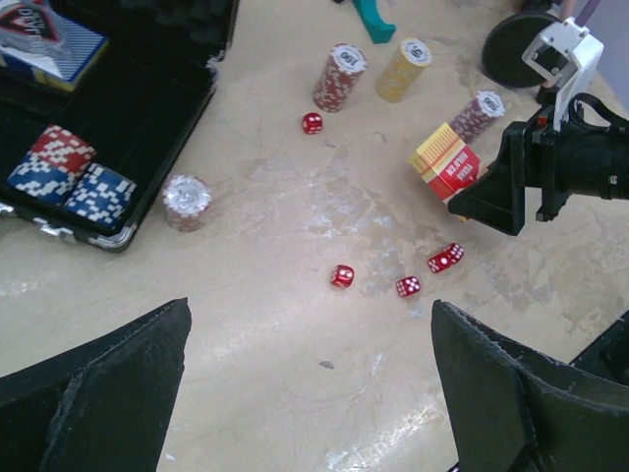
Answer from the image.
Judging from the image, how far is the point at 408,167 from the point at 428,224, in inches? Around 2.9in.
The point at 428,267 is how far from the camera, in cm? Its depth is about 45.8cm.
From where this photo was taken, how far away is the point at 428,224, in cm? It's about 47.8cm away.
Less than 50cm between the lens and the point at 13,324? yes
